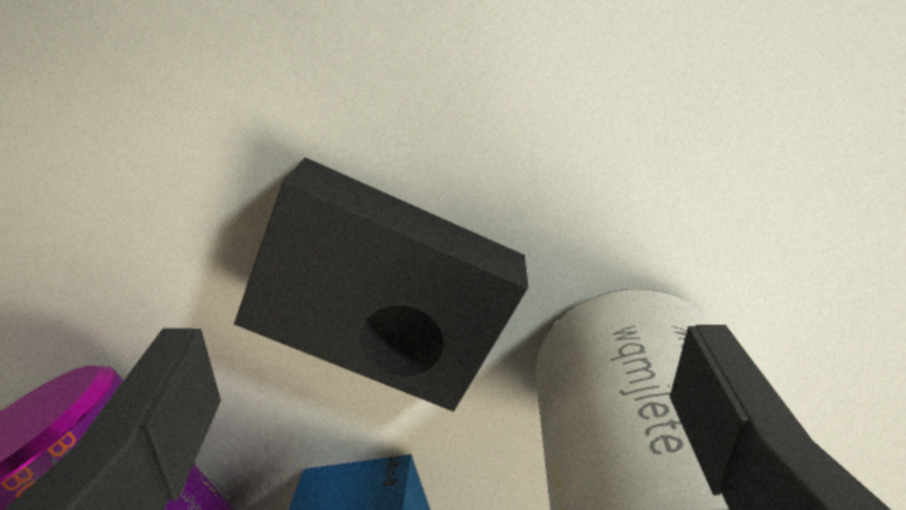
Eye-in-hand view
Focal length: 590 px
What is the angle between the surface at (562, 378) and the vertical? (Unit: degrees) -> 0°
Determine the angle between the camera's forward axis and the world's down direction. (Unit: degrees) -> 26°
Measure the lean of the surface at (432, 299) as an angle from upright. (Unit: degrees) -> 90°
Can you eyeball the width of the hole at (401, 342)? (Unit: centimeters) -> 3.1 cm
